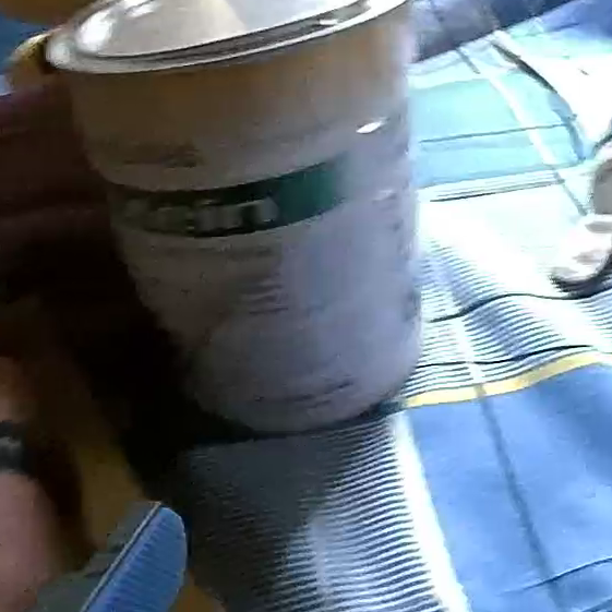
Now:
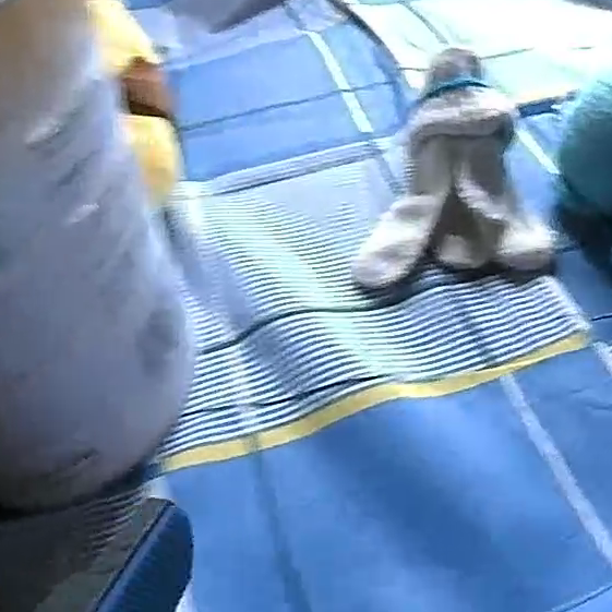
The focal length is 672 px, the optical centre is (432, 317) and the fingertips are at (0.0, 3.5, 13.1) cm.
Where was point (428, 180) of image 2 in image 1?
[611, 203]
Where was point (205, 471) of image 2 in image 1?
[442, 409]
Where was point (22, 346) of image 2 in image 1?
[333, 279]
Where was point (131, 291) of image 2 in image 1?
[403, 260]
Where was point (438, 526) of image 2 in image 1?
out of view
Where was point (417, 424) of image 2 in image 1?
[611, 384]
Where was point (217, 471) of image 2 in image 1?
[452, 409]
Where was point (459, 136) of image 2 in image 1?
out of view
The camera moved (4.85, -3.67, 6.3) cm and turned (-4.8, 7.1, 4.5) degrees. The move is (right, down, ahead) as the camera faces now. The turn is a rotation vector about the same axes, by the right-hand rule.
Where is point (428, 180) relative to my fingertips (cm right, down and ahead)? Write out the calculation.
Match in image 1: (611, 203)
Lens distortion: too large to triangulate
Depth by eye ≈ 29.0 cm
Right of the camera = (x - centre x) × depth / focal length = (428 - 432) × 29.0 / 672 = -0.2 cm
Down from the camera = (y - centre y) × depth / focal length = (180 - 317) × 29.0 / 672 = -5.9 cm
Offset = (right, down, depth) - fingertips = (-0.2, -5.9, 29.0) - (0.0, 3.5, 13.1) = (-0.2, -9.4, 15.9) cm
Is that point where the fingertips would close? no
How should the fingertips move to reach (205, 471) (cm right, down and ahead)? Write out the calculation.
Match in image 1: (442, 409)
Lens distortion: too large to triangulate
Depth by eye ≈ 21.6 cm
Right of the camera ≈ -7.8 cm
Down from the camera ≈ 5.3 cm
Offset = (right, down, depth) - fingertips = (-7.8, 5.3, 21.6) - (0.0, 3.5, 13.1) = (-7.8, 1.8, 8.5) cm
Is that point where the fingertips would close? no
